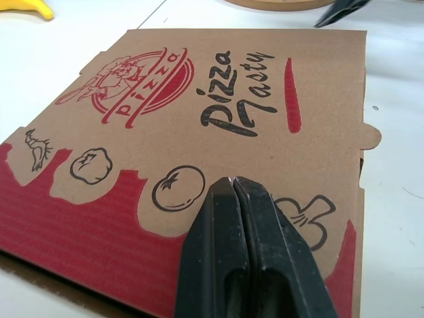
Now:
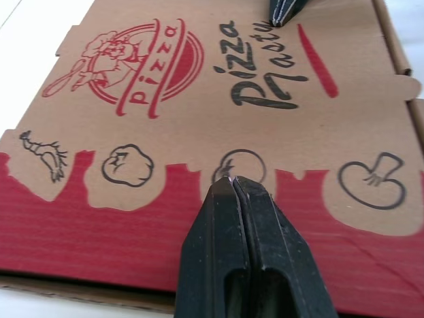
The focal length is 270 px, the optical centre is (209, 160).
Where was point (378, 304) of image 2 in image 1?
out of view
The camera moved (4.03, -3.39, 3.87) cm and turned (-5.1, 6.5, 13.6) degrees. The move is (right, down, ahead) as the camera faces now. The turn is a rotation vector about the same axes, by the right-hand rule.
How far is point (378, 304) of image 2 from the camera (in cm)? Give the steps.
In image 1: out of view, so can't triangulate
Depth by eye ≈ 7.6 cm
